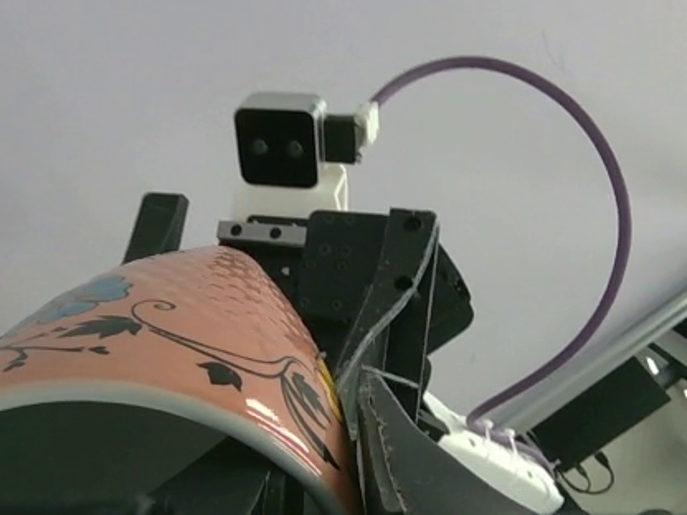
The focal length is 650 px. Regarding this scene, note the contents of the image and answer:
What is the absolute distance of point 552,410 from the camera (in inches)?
36.32

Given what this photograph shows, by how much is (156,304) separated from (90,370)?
30 mm

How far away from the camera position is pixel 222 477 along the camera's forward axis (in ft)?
0.27

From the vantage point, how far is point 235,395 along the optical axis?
3.62 inches

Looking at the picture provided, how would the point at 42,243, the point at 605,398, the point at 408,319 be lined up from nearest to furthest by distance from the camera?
the point at 408,319 < the point at 42,243 < the point at 605,398

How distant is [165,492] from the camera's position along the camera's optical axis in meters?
0.08

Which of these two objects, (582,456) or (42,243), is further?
(582,456)

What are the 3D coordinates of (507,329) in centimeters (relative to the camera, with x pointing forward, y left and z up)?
(85.8, -21.8, -9.6)

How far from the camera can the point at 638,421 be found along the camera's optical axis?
3.329 feet

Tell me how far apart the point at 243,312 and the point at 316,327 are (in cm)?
16.3

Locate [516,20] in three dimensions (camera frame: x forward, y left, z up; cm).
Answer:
(70.3, -18.2, 24.9)

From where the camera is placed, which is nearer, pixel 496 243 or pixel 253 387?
pixel 253 387

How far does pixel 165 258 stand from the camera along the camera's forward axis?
157mm

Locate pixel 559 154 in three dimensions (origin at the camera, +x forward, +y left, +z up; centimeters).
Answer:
(77.8, -25.4, 12.1)

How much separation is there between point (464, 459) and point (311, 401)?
1.232 feet

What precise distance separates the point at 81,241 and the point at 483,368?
535 millimetres

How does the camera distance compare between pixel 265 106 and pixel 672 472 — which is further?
pixel 672 472

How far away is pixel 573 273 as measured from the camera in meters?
0.85

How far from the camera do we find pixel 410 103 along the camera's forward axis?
0.71 metres

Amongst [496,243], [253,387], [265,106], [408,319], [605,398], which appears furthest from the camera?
[605,398]

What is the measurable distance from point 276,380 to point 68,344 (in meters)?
0.03

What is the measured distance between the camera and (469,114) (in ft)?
2.40

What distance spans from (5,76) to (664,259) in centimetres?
81.3
